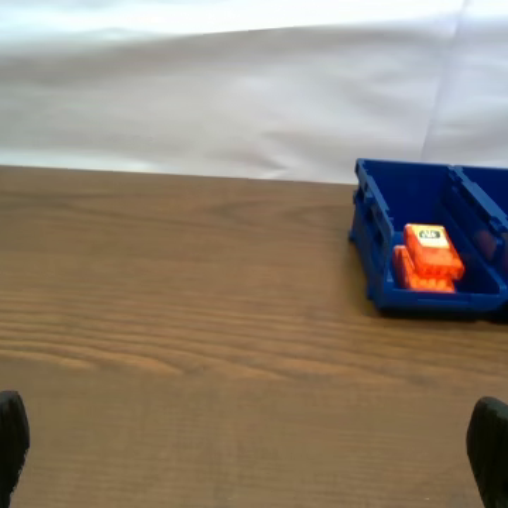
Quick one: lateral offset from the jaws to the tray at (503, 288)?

right 0.201 m

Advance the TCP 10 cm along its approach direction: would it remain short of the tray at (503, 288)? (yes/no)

yes

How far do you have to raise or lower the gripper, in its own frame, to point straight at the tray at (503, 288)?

down 0.108 m

